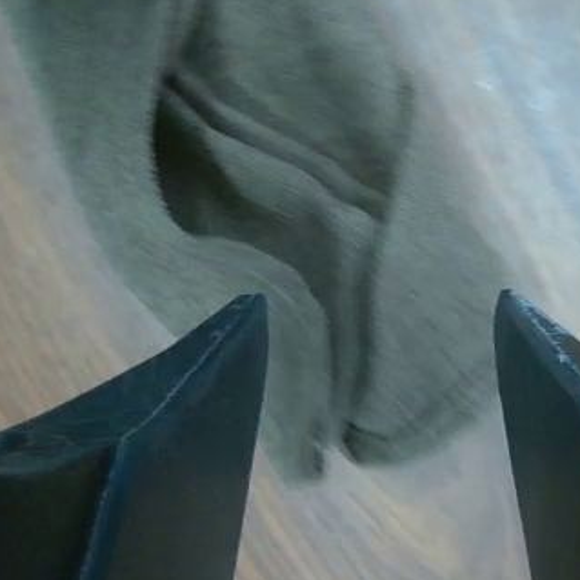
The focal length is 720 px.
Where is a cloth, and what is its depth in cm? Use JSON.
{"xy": [251, 148], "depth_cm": 19.0}
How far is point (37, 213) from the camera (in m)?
0.21
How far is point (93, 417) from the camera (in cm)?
8.4
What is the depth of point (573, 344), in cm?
11.4
